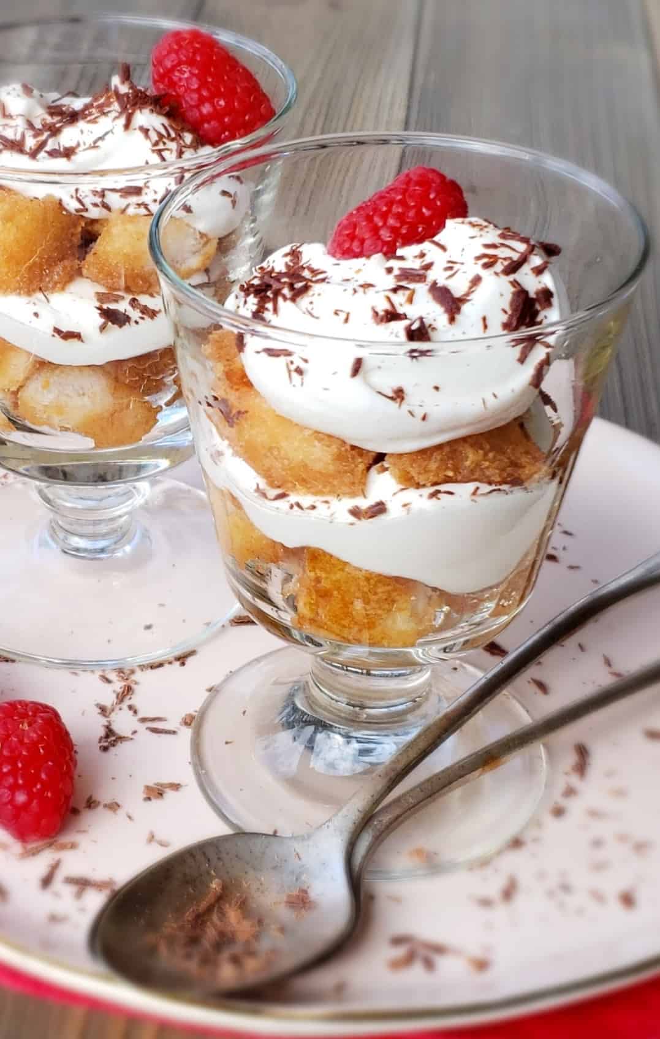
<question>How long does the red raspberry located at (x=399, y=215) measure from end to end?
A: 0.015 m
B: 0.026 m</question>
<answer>B</answer>
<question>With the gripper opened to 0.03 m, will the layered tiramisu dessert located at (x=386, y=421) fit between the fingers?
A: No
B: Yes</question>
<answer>A</answer>
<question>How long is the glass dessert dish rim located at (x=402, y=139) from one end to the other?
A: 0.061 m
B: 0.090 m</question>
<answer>B</answer>
